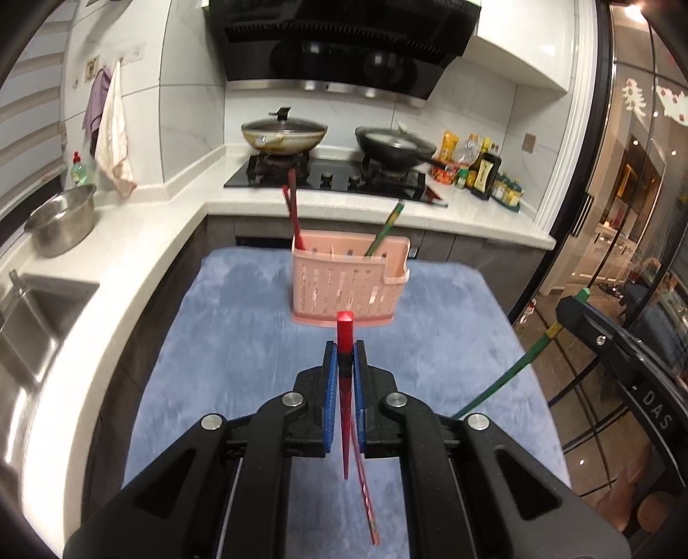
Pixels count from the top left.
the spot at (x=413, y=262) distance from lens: 0.655 m
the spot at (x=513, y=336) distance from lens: 0.492 m
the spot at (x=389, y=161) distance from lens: 0.887 m
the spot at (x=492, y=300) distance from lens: 0.580 m
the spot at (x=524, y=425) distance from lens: 0.328 m
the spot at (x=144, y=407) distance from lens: 0.275 m
